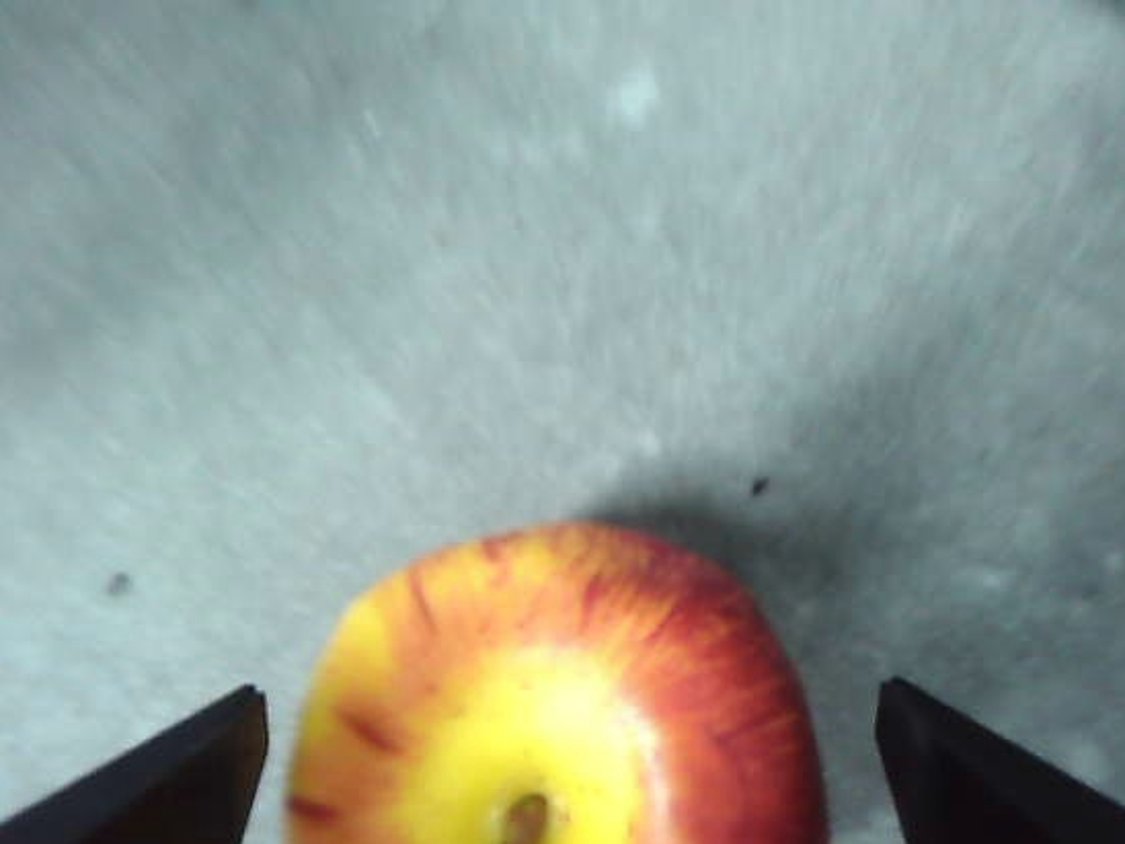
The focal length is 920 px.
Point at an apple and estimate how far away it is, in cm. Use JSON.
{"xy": [559, 771], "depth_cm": 10.1}
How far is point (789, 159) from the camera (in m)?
0.172
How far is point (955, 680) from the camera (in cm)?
15.8
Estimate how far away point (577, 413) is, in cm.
17.0
